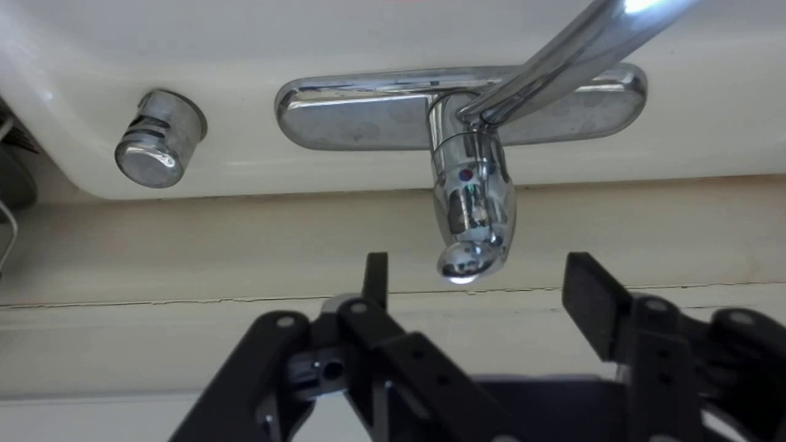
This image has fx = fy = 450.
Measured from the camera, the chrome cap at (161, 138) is 28 centimetres away.
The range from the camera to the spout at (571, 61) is 19 centimetres.
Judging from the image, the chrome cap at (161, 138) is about 7 centimetres long.
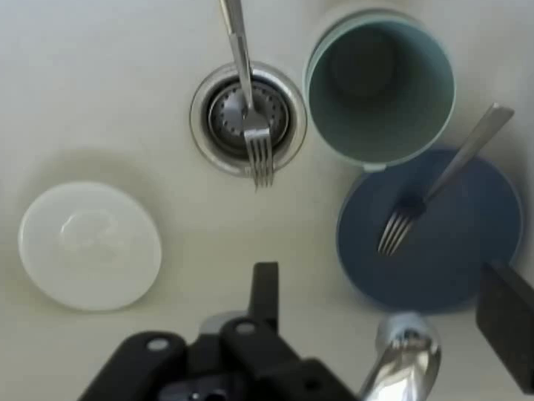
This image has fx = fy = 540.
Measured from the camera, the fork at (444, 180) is 47 centimetres away.
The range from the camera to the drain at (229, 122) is 53 centimetres.
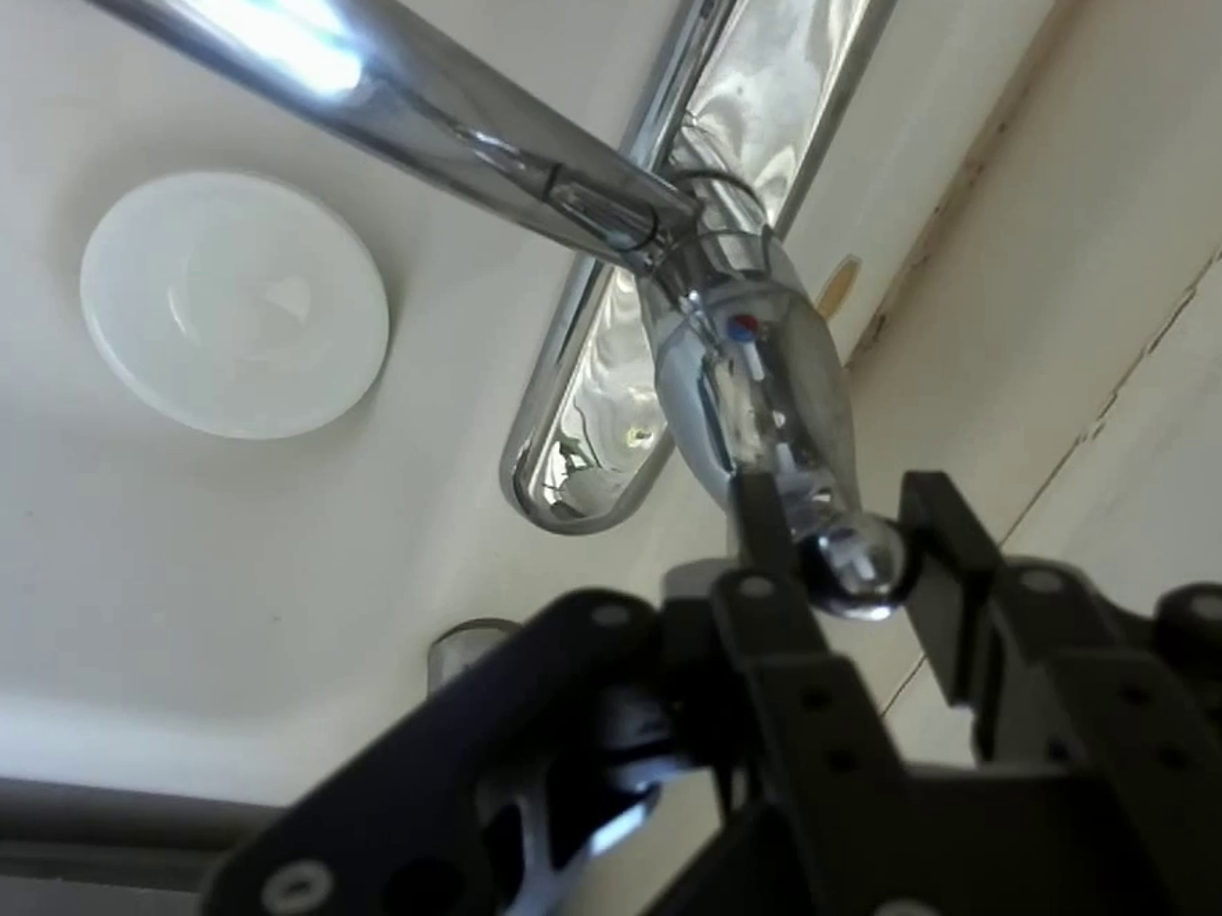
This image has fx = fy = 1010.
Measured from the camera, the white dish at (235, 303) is 48 centimetres away.
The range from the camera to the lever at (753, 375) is 23 centimetres.
